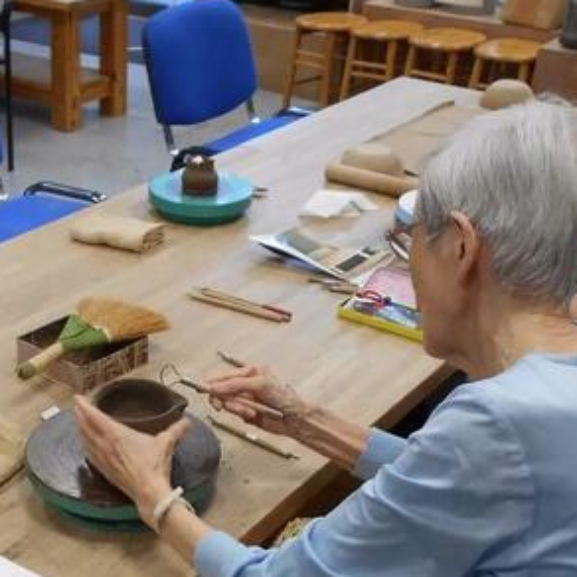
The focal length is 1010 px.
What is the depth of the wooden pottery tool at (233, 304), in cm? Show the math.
Edge pixels: (190, 291), (291, 318)
Actual span parallel to the image plane ≈ 19.2 cm
Span in pixels = √((291 − 190)² + (318 − 291)²) = 105 px
Distance = focal length × actual span / span in pixels = 1010 × 19.2 / 105 = 184.7 cm
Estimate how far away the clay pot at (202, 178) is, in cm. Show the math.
Edge pixels: (199, 154), (199, 197)
Actual span parallel to the image plane ≈ 9.4 cm
Span in pixels = 197 − 154 = 43 px
Distance = focal length × actual span / span in pixels = 1010 × 9.4 / 43 = 220.8 cm
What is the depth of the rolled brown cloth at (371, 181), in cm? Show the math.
Edge pixels: (324, 173), (416, 187)
Actual span parallel to the image plane ≈ 22.3 cm
Span in pixels = √((416 − 324)² + (187 − 173)²) = 93 px
Distance = focal length × actual span / span in pixels = 1010 × 22.3 / 93 = 242.2 cm
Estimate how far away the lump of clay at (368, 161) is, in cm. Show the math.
Edge pixels: (341, 156), (405, 169)
Actual span parallel to the image plane ≈ 16.0 cm
Span in pixels = √((405 − 341)² + (169 − 156)²) = 65 px
Distance = focal length × actual span / span in pixels = 1010 × 16.0 / 65 = 248.6 cm
